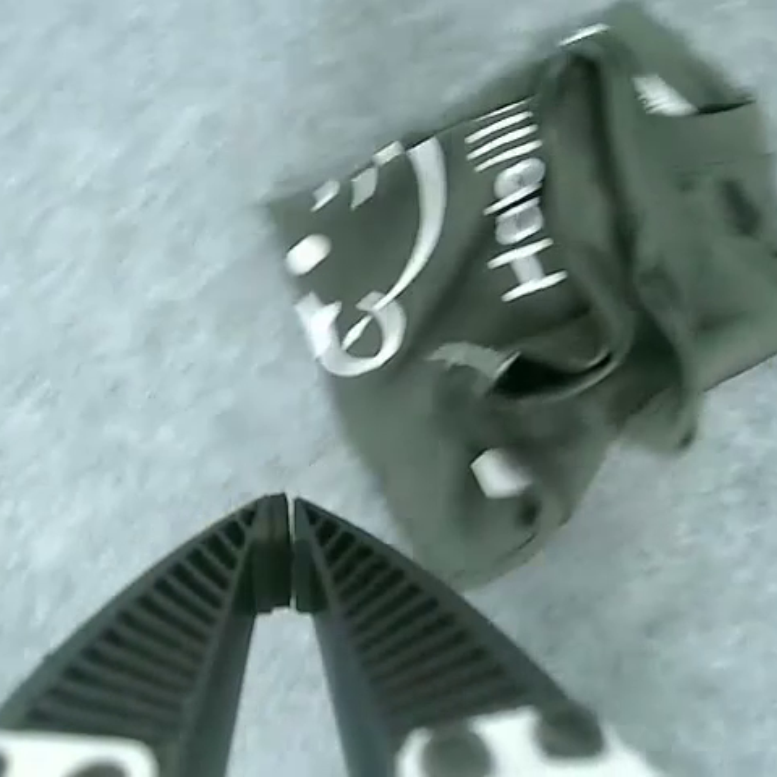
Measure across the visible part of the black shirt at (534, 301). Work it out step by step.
Real span ≈ 18.0 cm
Edges: (338, 414), (771, 167)
Span in the image = √((771 - 338)² + (414 - 167)²) = 498 px
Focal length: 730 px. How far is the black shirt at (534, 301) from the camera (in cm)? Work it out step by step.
Depth = focal length × real span / span in the image = 730 × 18.0 / 498 = 26.4 cm
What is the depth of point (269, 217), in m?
0.29
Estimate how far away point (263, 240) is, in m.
0.29
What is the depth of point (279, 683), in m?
0.29
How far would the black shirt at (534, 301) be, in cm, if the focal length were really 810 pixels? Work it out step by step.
Depth = focal length × real span / span in the image = 810 × 18.0 / 498 = 29.3 cm
